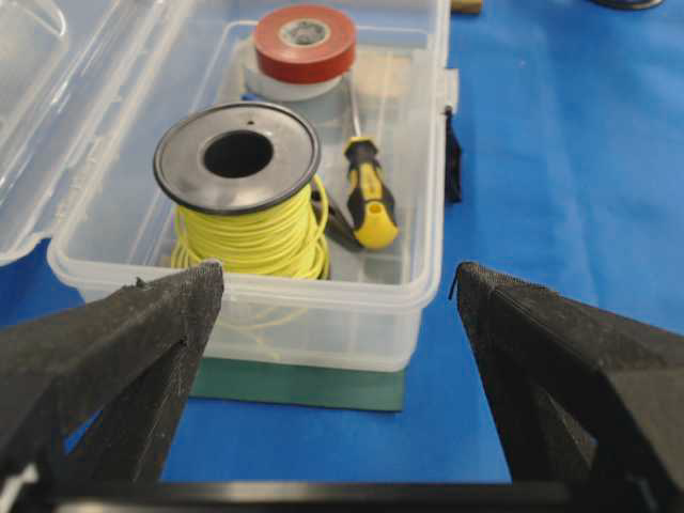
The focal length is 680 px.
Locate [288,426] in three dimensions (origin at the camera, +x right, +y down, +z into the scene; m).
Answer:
(-0.021, 0.087, 0.340)

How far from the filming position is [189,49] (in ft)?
1.546

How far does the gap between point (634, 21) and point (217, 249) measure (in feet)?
1.433

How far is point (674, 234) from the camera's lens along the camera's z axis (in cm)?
41.1

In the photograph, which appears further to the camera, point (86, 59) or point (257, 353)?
point (86, 59)

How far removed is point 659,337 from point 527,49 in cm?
48.2

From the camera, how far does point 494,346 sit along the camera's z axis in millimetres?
141

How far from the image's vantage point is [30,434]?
0.292 ft

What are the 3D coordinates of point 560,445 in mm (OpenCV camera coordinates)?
(43, 36, 125)

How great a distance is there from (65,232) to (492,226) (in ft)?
0.802

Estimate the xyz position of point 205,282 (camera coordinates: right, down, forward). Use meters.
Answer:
(-0.028, 0.007, 0.154)

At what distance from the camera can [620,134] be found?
0.473 meters

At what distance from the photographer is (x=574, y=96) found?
50.1 cm

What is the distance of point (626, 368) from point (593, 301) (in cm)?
30.5

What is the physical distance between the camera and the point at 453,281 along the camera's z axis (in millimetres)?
388

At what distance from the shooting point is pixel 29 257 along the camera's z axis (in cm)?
41.1

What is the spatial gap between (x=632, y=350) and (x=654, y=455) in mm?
18

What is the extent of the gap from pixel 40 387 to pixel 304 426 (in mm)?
260

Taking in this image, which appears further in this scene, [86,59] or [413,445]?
[86,59]

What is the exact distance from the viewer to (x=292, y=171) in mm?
317
